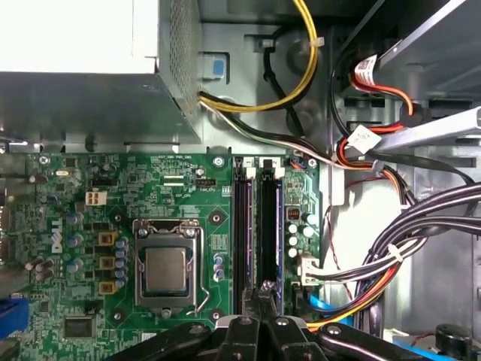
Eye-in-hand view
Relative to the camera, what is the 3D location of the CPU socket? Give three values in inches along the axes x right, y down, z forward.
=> (-2.1, 2.5, 8.7)
